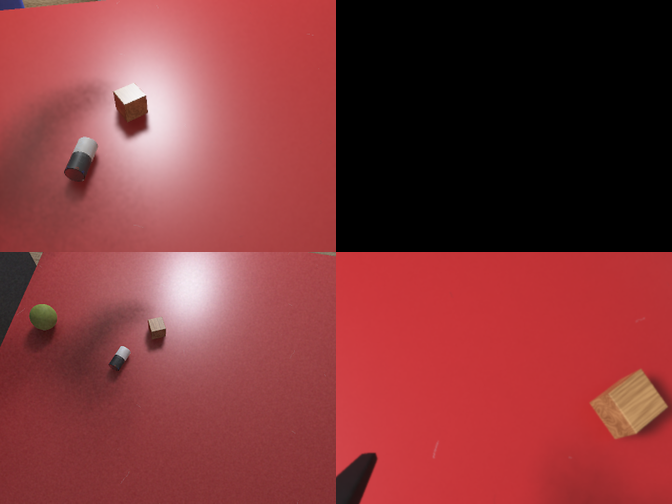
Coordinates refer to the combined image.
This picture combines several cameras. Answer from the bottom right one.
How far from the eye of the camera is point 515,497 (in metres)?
0.291

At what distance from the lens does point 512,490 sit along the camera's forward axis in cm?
29.2

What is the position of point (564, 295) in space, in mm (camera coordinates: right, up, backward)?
(48, 65, -338)

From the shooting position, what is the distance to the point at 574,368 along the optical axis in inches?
12.79

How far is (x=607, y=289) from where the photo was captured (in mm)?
349

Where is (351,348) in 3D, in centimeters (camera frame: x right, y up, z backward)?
(-9.9, 1.9, -29.3)

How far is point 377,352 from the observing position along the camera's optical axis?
0.972 ft

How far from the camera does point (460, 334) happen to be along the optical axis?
1.023 ft

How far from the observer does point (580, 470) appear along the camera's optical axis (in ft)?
1.003

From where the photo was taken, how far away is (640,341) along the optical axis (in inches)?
13.53

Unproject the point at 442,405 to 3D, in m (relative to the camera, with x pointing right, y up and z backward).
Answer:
(-0.042, -0.019, -0.296)

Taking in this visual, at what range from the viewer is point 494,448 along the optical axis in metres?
0.297
